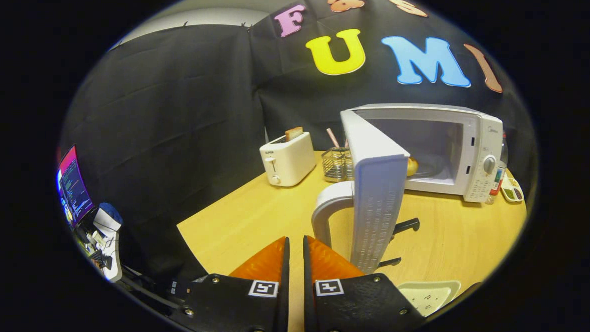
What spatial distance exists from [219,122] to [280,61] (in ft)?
1.85

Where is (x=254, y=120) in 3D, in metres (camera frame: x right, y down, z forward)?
(-0.260, -0.338, 1.006)

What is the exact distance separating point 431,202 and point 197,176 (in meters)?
1.00

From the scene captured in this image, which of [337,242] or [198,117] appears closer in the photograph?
[337,242]

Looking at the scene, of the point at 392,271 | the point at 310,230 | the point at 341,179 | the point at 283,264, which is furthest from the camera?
the point at 341,179

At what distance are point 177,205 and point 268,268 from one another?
0.90 metres

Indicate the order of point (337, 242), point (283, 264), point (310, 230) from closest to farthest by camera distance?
point (283, 264) → point (337, 242) → point (310, 230)

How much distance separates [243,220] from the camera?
424mm

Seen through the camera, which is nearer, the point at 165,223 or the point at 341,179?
the point at 341,179

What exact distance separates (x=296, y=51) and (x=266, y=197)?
901 millimetres

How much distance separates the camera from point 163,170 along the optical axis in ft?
2.11

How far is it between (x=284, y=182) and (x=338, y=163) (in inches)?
7.54

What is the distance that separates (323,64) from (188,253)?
1.46 m

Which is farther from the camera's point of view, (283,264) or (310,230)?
(310,230)

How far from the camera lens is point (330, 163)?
1.711ft

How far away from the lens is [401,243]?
0.703 feet

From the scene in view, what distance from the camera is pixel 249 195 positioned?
58.4 centimetres

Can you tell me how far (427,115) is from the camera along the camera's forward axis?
0.22 meters

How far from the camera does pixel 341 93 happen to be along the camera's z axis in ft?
2.27

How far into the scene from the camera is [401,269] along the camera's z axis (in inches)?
6.35

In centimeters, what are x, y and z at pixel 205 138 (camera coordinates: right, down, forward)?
(-49.4, -18.1, 79.9)

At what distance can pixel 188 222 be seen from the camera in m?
0.46

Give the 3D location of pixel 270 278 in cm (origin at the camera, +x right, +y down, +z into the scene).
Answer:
(-1.5, 7.5, 7.3)
